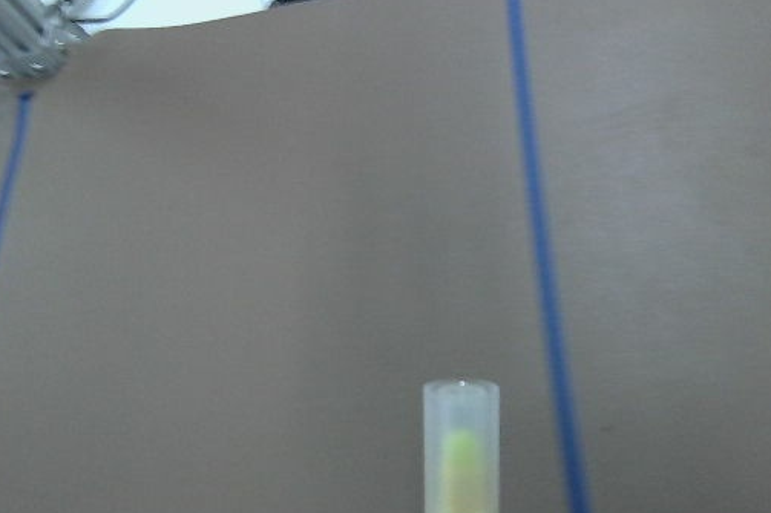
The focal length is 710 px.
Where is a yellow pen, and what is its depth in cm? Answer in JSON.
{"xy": [460, 409], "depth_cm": 15.1}
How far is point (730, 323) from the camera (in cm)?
36.9
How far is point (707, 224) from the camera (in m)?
0.393
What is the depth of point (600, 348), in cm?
37.8
